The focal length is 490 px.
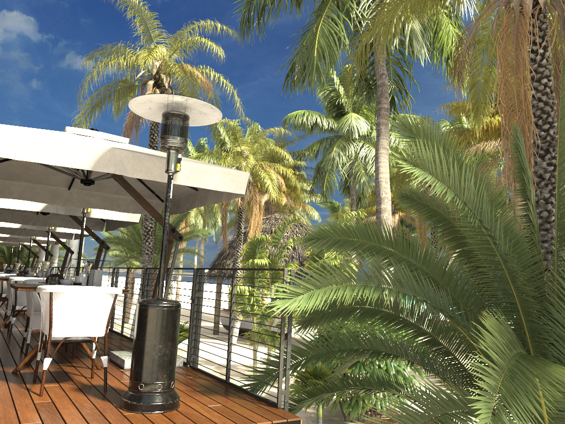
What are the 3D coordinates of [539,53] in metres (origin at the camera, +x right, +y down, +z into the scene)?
(3.40, -1.97, 6.47)

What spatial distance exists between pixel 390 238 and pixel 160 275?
239 centimetres

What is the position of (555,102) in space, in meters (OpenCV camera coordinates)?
(3.71, -1.36, 6.64)

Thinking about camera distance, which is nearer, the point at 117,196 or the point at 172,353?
the point at 172,353

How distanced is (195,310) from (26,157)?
224 centimetres

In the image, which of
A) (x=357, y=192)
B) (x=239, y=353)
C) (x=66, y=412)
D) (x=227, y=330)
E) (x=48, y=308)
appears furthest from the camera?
(x=357, y=192)

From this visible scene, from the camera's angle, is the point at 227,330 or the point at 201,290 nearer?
the point at 201,290

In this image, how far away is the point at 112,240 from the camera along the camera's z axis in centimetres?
2040

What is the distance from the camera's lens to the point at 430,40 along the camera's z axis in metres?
13.8

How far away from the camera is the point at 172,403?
3.30 metres

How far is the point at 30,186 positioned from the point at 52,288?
2564mm

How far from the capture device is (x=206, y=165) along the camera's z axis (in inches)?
170

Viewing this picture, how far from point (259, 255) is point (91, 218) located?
520 centimetres

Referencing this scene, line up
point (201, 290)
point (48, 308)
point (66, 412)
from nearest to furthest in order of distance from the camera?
point (66, 412) < point (48, 308) < point (201, 290)

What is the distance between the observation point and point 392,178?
20713 mm

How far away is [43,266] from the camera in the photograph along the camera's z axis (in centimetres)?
473

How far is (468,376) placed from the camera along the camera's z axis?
4586 millimetres

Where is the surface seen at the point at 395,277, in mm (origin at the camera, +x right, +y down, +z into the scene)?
(907, 605, 3934)

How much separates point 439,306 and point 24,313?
842 cm

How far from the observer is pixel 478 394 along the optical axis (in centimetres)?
444

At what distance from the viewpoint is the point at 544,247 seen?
6395mm

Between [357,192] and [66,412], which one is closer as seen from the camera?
[66,412]

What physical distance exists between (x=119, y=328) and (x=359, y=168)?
55.0 feet
